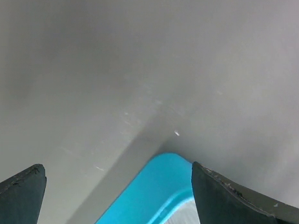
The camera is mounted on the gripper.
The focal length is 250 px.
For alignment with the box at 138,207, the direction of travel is right.
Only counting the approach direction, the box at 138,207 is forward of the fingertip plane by 0.6 centimetres.
